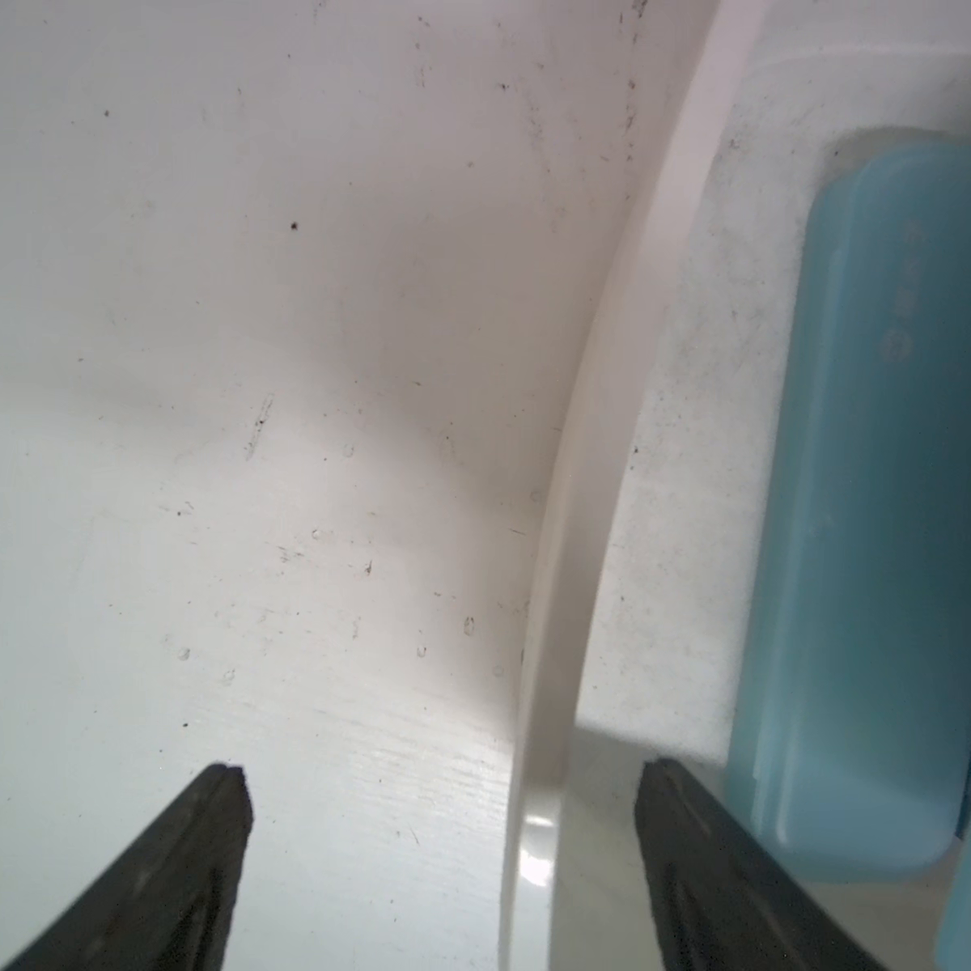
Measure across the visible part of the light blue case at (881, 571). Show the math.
Real size ~ 21.1 cm
Endpoints: (831, 880), (951, 144)
Apparent size = sqrt((951 - 831)**2 + (880 - 144)**2) = 746 px
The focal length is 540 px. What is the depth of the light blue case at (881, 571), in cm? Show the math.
Distance = focal length * real size / apparent size = 540 * 21.1 / 746 = 15.3 cm
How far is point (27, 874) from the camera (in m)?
0.168
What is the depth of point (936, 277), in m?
0.155
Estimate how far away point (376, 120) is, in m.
0.158
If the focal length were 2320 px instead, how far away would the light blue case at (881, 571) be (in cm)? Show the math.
Distance = focal length * real size / apparent size = 2320 * 21.1 / 746 = 65.6 cm
